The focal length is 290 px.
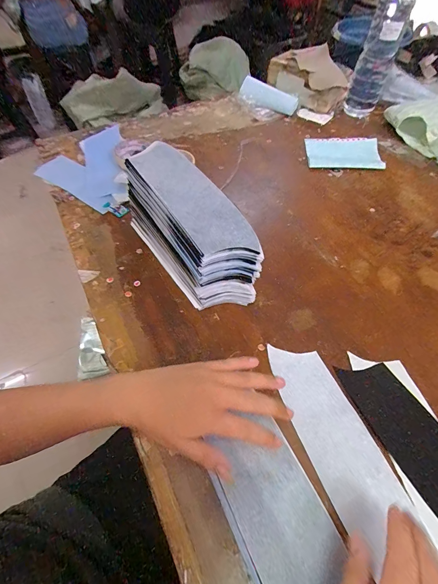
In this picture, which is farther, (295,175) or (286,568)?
(295,175)

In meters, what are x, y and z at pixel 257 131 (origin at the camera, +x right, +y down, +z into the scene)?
(0.096, -0.394, 0.725)

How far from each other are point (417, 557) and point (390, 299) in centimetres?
32.4

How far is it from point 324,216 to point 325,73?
414 mm

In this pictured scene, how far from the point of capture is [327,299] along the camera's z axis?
1.491 ft

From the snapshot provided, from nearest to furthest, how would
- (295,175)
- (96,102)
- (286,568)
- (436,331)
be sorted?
(286,568), (436,331), (295,175), (96,102)

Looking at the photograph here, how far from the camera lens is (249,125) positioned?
744 millimetres

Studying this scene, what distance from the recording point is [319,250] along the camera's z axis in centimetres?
51.2

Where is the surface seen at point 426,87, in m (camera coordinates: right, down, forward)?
(0.565, -0.557, 0.802)

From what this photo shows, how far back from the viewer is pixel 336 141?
0.69m

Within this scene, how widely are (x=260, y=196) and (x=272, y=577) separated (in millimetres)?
563

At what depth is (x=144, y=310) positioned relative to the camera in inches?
17.84

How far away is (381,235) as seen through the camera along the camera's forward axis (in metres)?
0.53

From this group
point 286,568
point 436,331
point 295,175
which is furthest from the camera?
point 295,175

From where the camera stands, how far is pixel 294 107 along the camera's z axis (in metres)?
0.76

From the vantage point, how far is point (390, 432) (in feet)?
1.18

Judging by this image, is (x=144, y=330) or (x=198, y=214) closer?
(x=198, y=214)

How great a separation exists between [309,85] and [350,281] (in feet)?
1.84

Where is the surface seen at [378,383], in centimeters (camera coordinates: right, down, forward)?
(20.9, 12.0, 38.6)

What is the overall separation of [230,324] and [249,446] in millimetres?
170

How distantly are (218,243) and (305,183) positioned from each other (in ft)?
1.18

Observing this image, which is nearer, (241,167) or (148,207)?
(148,207)

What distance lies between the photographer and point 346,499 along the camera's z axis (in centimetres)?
31.2
